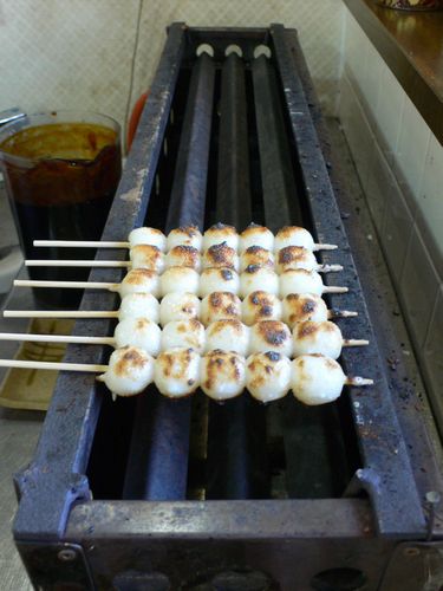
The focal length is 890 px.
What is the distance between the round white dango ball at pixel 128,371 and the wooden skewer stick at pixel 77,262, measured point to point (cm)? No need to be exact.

10 centimeters.

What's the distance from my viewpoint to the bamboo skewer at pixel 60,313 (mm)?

520 millimeters.

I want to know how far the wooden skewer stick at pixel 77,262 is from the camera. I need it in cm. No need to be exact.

54 centimeters.

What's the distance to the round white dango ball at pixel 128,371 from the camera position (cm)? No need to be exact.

48 centimeters.

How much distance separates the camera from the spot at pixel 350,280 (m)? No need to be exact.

0.54 meters.

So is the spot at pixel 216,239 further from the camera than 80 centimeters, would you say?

No.

